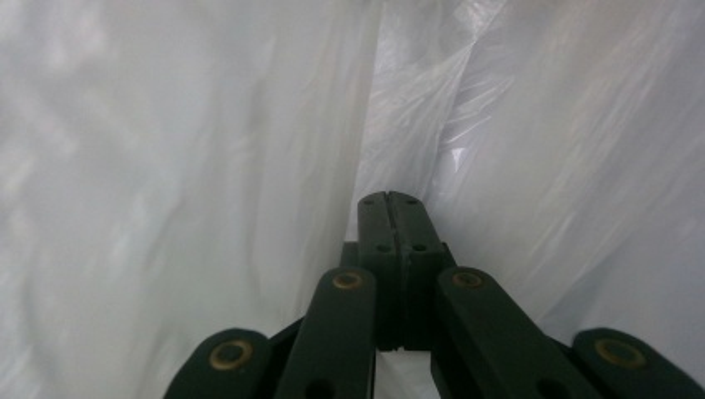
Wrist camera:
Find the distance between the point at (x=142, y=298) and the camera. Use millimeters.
Maybe 174 millimeters.

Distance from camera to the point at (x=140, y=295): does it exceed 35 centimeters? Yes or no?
No

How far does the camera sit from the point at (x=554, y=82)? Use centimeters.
Approximately 12.6 centimeters.

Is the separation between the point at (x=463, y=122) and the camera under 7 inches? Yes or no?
Yes

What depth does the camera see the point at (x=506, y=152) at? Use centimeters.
Close to 13.5 centimeters.

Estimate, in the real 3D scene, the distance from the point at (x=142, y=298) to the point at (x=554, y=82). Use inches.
Around 7.9 inches, point to point.

